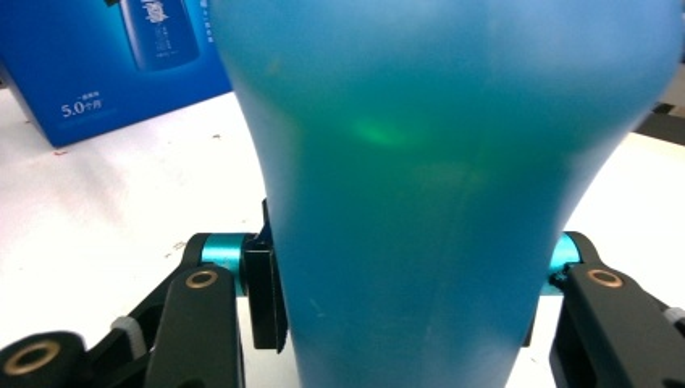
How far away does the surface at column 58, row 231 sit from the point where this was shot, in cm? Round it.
23

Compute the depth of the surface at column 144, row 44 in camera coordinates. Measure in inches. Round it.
13

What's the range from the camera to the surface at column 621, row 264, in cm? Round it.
21

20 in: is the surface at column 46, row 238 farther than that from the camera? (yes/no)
No

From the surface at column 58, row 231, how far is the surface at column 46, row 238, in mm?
8

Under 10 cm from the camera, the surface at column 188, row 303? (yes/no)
Yes

